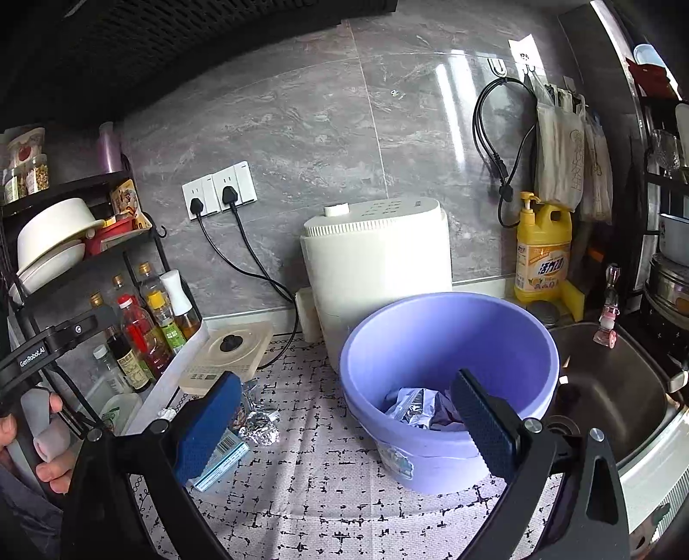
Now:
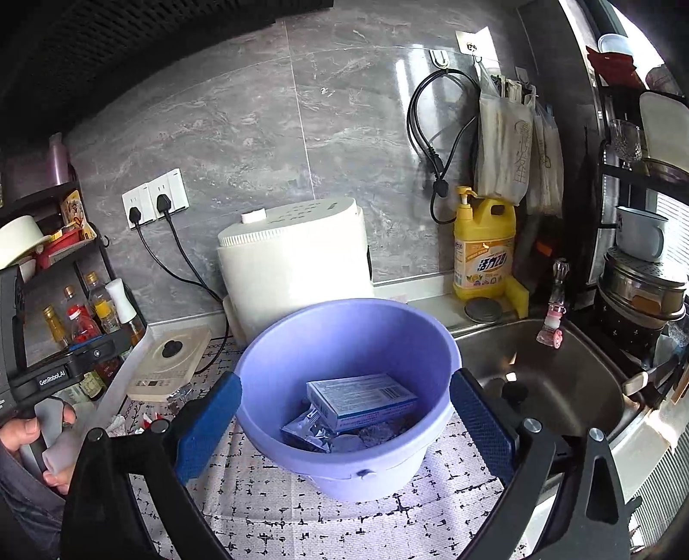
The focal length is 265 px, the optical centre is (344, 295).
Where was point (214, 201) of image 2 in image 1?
[285, 195]
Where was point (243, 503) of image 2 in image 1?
[316, 501]
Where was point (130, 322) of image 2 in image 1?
[185, 314]
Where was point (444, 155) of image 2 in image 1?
[508, 161]
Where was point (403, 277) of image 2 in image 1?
[468, 279]
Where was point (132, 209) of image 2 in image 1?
[194, 200]
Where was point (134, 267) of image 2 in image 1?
[192, 259]
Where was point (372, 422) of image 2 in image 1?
hidden
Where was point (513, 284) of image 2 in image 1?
[570, 288]
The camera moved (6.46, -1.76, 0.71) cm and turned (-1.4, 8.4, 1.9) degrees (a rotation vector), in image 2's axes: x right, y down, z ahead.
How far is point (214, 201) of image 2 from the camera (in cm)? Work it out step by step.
In image 1: (285, 195)
Lens distortion: too large to triangulate
Depth ~ 46.3 cm
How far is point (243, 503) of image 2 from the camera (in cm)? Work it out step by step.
In image 1: (316, 501)
Lens distortion: too large to triangulate
Depth ~ 23.3 cm
